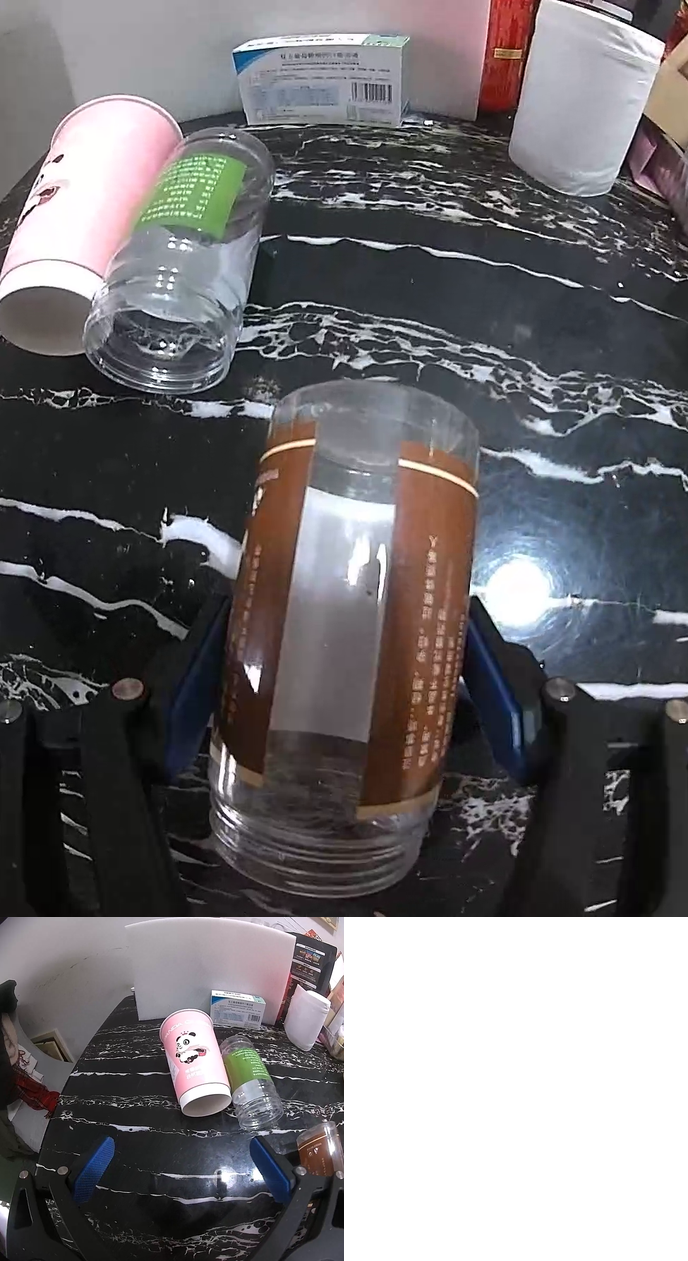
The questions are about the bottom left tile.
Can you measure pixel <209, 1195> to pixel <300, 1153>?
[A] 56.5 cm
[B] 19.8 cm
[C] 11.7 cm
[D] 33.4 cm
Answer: C
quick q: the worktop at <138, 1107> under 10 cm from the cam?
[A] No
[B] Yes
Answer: A
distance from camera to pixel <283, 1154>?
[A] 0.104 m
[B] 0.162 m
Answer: B
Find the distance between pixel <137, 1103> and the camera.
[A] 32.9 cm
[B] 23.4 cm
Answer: B
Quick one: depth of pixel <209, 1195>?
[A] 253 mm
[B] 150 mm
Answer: B
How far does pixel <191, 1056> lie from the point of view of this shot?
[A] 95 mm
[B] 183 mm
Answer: B
